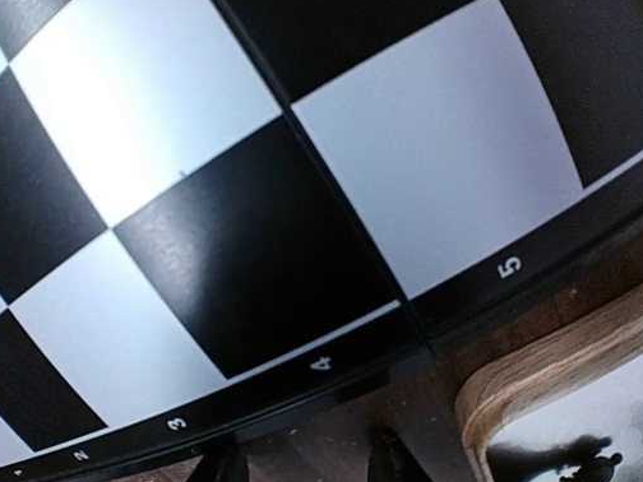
Q: Could you tell me how far apart the surface at <64, 338> and the surface at <55, 176> really are? Tell me briefly.
A: Looks like 3.2 cm.
Q: Could you tell me how far apart the surface at <428, 384> and the surface at <149, 149> really are? Tell me briefly.
A: Looks like 7.1 cm.
Q: Could you tell me how far apart the surface at <21, 23> and the surface at <627, 268> really are? Tell me briefly.
A: Looks like 12.3 cm.
Q: Need depth of the surface at <627, 268> from the camera. Tell me briefly.
A: Its depth is about 7.8 cm.
